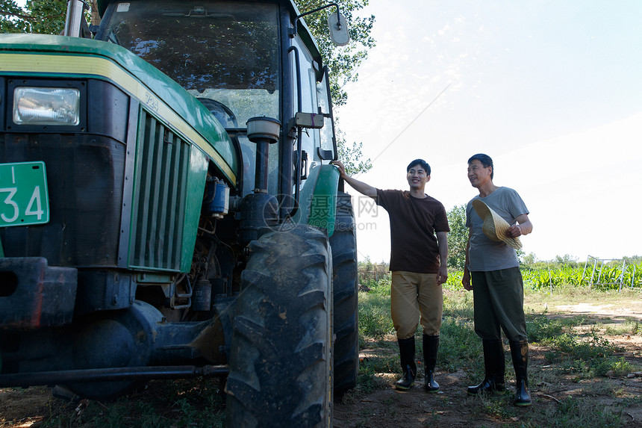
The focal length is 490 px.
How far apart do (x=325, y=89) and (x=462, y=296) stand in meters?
13.4

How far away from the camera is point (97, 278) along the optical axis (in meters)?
1.82

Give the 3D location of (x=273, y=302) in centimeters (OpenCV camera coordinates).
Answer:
(-17, 32, 179)

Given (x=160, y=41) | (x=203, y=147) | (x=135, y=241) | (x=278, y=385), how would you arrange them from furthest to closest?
(x=160, y=41) > (x=203, y=147) > (x=135, y=241) > (x=278, y=385)

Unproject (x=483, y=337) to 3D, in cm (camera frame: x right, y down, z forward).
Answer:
(132, 100, 394)

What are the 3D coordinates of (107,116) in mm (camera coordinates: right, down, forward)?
(-803, -368, 1832)

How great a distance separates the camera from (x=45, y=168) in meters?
1.80

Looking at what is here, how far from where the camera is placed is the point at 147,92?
2088 millimetres

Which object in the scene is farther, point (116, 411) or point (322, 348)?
point (116, 411)

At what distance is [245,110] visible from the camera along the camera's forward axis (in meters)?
3.31

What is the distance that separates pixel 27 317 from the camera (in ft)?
5.10

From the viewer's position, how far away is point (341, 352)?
11.3 ft

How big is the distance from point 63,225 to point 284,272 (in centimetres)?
84

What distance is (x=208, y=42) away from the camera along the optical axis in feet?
11.0

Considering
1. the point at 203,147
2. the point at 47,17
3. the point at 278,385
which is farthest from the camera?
the point at 47,17

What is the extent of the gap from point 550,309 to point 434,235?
32.2 ft

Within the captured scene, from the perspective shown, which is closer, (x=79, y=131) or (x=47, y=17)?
(x=79, y=131)

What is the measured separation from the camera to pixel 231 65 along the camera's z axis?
3.37 meters

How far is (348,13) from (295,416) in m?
14.2

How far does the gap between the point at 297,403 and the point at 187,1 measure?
9.32 ft

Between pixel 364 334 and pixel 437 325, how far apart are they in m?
2.65

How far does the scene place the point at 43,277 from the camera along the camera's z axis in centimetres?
158

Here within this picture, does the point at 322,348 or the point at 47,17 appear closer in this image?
the point at 322,348
